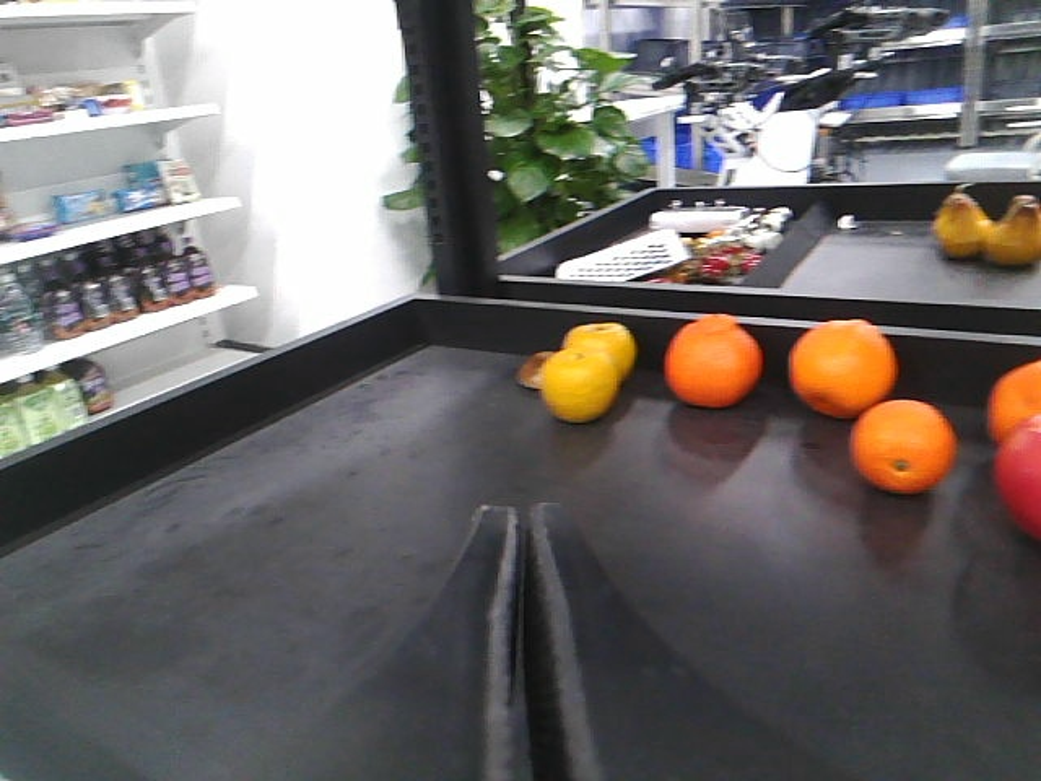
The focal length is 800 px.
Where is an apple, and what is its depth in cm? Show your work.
Position in the image: (1017, 464)
Edges: (1017, 427), (1017, 524)
Size in the image = 524 − 427 = 97 px
True size ≈ 6.9 cm
Depth = focal length × true size ÷ size in the image = 800 × 6.9 ÷ 97 = 56.9 cm
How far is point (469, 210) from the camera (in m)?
1.092
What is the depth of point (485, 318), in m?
1.020
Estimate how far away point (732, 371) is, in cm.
82.3
